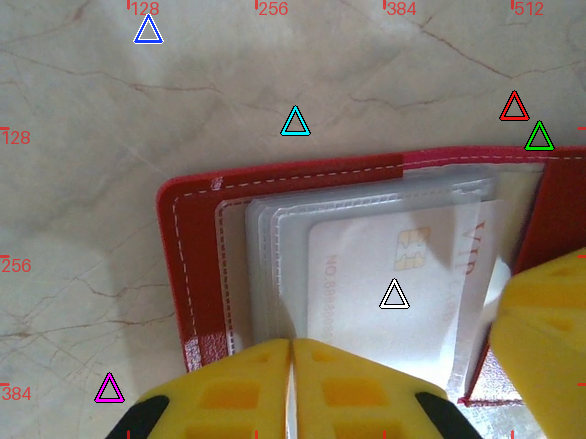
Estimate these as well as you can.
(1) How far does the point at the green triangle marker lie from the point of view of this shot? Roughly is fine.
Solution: 4in
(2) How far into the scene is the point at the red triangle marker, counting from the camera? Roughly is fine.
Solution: 4in
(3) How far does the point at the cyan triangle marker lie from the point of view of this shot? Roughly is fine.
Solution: 3in
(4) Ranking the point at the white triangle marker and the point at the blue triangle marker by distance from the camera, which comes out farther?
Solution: the point at the white triangle marker
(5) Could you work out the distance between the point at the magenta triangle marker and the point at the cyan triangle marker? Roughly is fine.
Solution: 3in
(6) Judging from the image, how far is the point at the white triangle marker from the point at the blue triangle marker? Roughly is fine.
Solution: 3in
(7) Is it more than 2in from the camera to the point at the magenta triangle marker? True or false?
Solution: true
